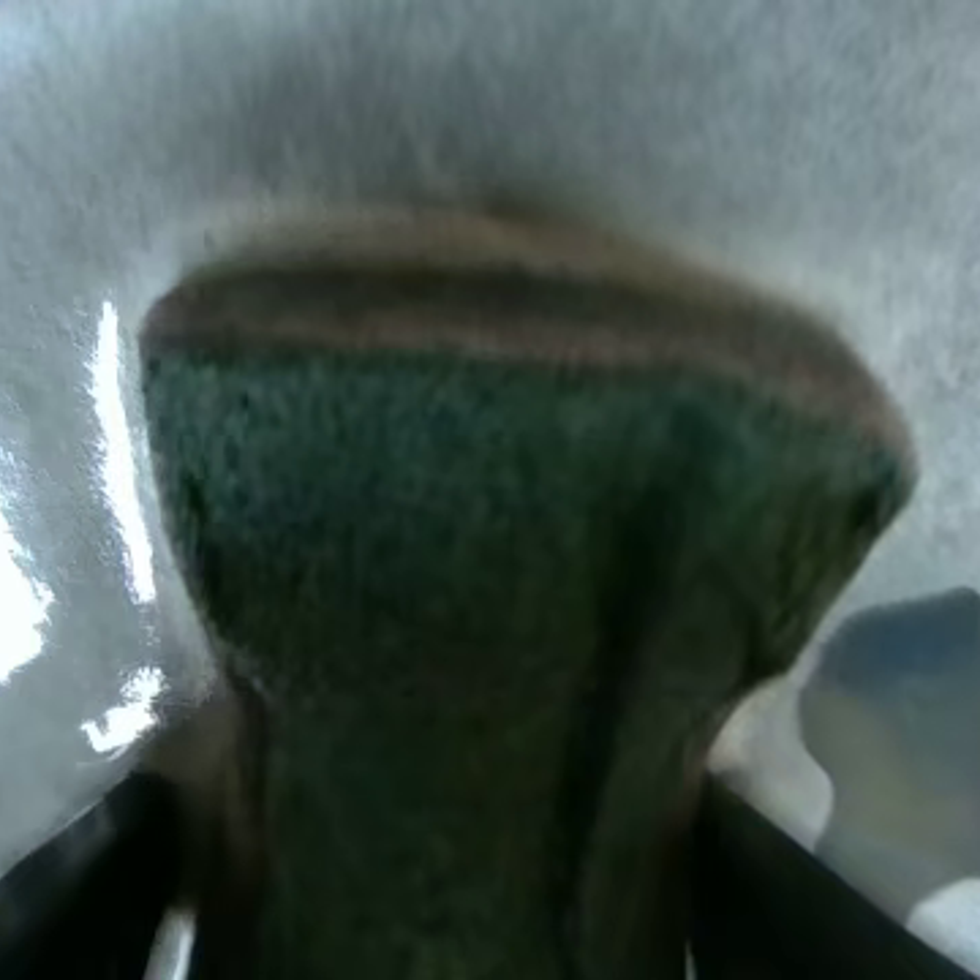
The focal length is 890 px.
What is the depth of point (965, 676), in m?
0.092
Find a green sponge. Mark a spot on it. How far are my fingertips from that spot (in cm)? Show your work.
Where the fingertips would meet: at (415, 805), depth ≈ 9.5 cm
Green sponge: at (534, 461), depth ≈ 6.6 cm
Ahead = object depth − fingertip depth = 6.6 − 9.5 = -2.9 cm
Right of the fingertips ≈ 0.9 cm
Down from the fingertips ≈ -3.6 cm
Straight-line distance = √(ahead² + right² + down²) = √((-2.9)² + 0.9² + (-3.6)²) = 4.7 cm
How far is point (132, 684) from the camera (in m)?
0.086
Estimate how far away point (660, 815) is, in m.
0.079
